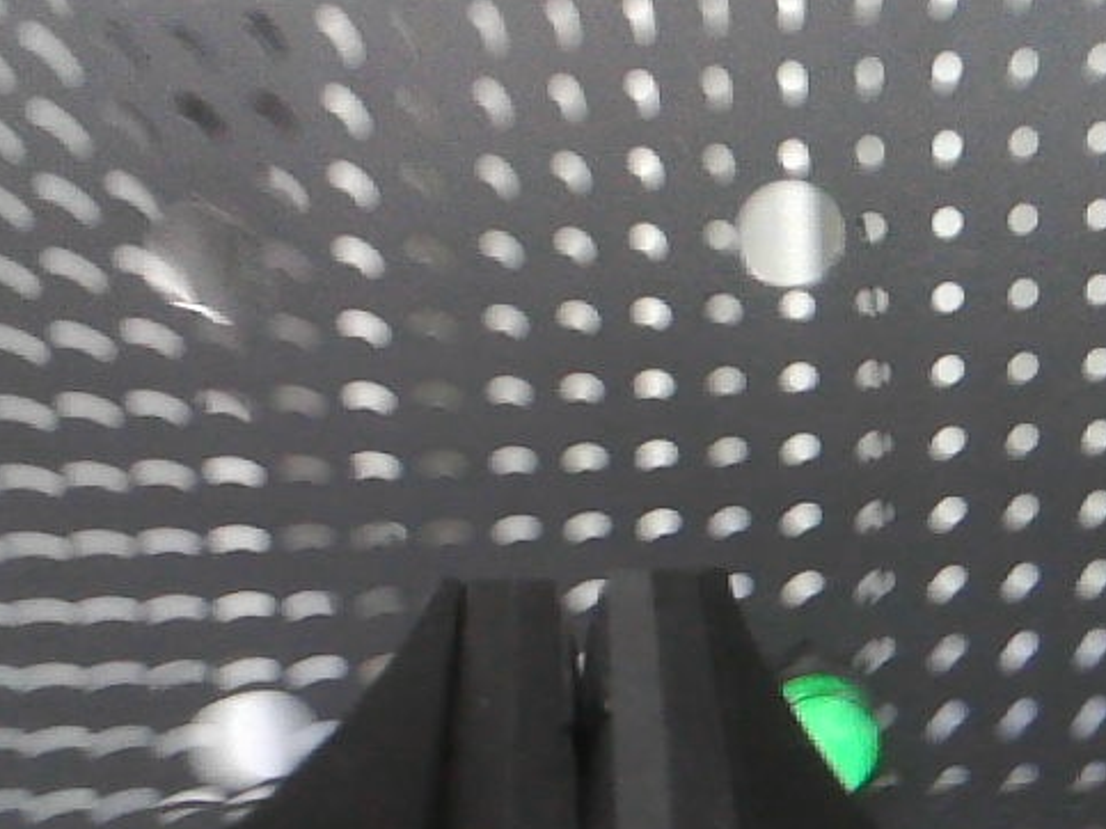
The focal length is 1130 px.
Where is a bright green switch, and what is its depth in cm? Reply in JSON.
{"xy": [830, 706], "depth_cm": 24.9}
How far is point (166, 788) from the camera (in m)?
0.26
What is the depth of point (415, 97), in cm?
23.9
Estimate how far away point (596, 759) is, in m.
0.09
